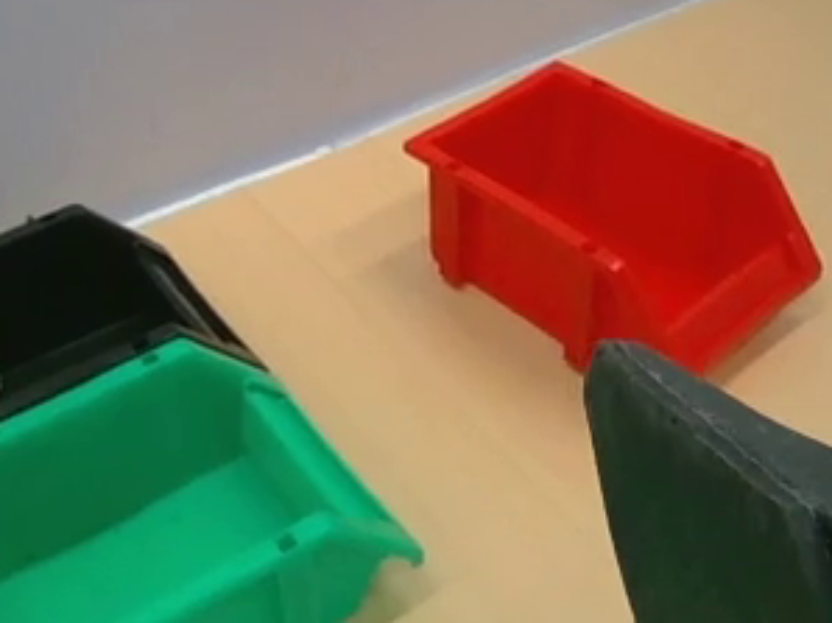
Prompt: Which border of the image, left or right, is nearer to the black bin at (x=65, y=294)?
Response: left

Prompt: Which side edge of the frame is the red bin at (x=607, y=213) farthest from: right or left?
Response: left

